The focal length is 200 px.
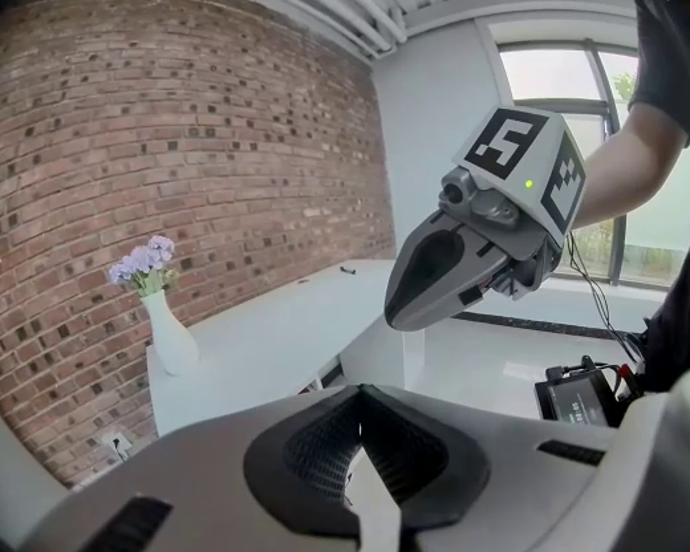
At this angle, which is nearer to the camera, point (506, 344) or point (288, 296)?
point (288, 296)

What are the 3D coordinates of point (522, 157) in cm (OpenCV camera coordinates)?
(10.7, -7.5, 8.7)

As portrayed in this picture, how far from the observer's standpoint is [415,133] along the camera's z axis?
4.961 ft

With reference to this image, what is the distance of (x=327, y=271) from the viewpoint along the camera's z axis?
120.3 centimetres

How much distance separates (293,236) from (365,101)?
4.732 ft

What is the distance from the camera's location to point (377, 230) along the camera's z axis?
170.5 cm

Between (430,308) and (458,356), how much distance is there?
149.5cm

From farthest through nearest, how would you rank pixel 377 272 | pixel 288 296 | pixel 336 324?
pixel 377 272 > pixel 288 296 > pixel 336 324

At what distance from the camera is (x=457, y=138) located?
4.354 feet

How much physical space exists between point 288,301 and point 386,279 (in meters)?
0.447

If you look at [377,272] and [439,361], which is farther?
[439,361]

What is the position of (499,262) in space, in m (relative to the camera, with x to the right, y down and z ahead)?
(0.102, -0.010, 0.112)

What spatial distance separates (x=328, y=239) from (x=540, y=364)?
5.710 feet

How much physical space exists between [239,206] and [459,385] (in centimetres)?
156.8

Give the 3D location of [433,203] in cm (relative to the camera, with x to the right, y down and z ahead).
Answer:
(77.1, -64.9, 162.9)

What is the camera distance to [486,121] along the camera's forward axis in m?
0.116

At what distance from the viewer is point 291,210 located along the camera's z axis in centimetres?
106.5

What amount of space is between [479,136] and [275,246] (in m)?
1.003

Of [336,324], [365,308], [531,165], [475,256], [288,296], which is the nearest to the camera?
[531,165]

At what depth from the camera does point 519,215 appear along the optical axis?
0.104 metres

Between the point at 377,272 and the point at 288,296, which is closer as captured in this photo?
the point at 288,296

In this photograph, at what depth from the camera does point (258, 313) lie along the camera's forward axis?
0.736 m

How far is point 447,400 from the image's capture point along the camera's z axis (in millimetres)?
957
